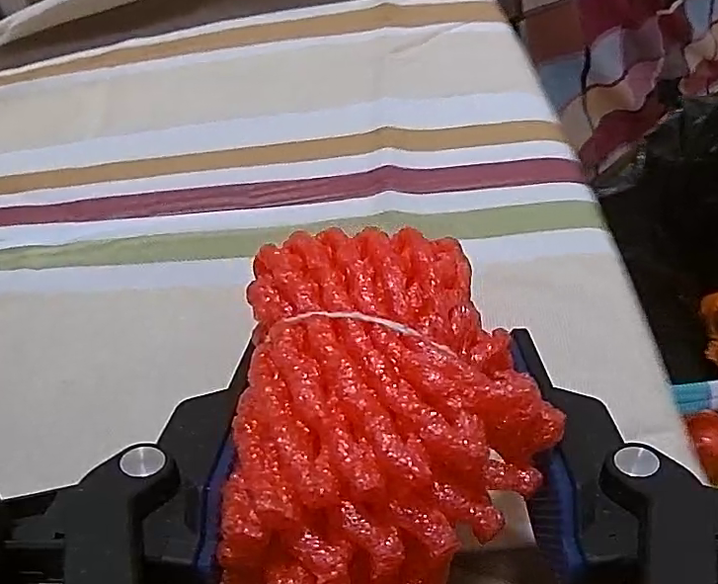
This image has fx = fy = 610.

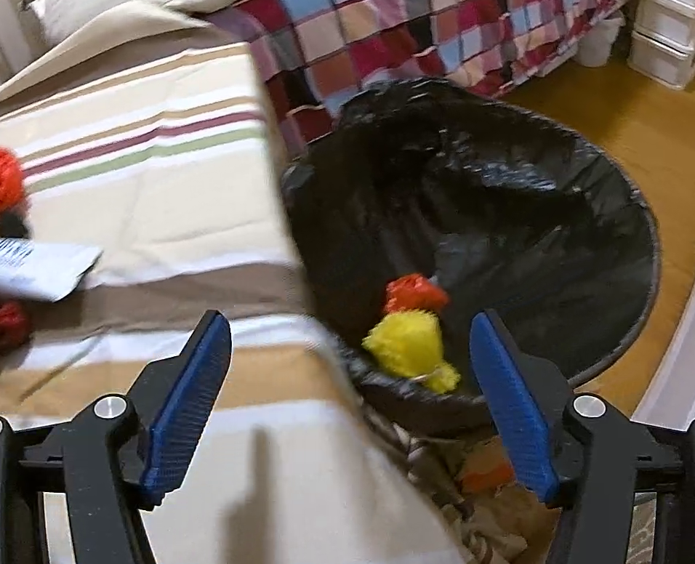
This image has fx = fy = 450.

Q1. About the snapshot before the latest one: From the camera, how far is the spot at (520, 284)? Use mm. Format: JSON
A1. {"value_mm": 170}

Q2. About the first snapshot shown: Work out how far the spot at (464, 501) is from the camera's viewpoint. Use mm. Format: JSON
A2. {"value_mm": 80}

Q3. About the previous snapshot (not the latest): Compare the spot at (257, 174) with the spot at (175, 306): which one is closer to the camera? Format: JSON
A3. {"value": "spot at (175, 306)"}

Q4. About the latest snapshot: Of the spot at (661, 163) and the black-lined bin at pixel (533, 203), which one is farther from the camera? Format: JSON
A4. {"value": "spot at (661, 163)"}

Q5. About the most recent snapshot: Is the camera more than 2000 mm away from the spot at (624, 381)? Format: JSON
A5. {"value": false}

